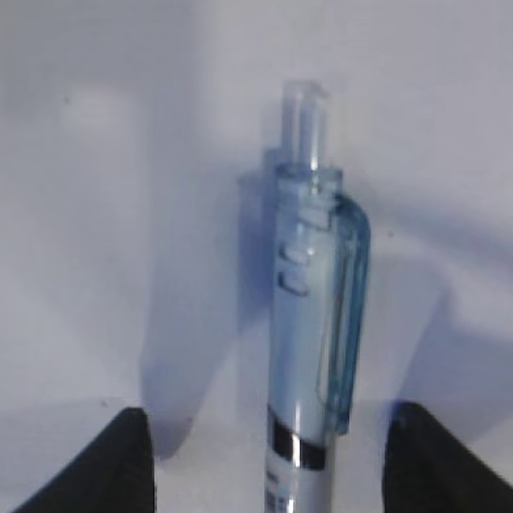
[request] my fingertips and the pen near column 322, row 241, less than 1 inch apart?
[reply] No.
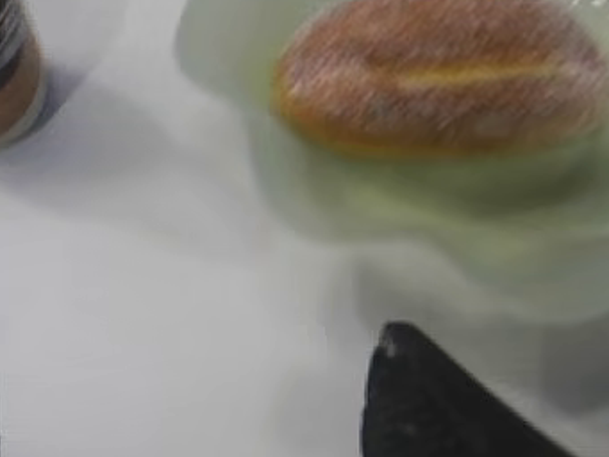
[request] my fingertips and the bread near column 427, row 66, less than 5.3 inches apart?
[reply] No.
